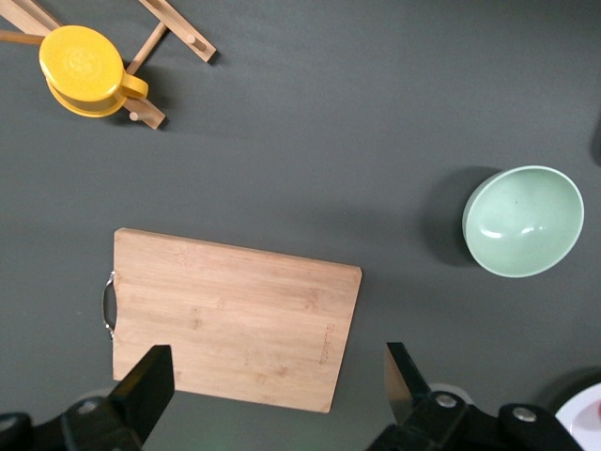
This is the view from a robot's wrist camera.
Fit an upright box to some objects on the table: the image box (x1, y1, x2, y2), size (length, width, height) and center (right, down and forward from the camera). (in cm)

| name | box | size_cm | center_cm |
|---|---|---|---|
| light green bowl | [463, 165, 584, 277] | [13.0, 12.6, 5.3] | [26.2, -0.6, 44.4] |

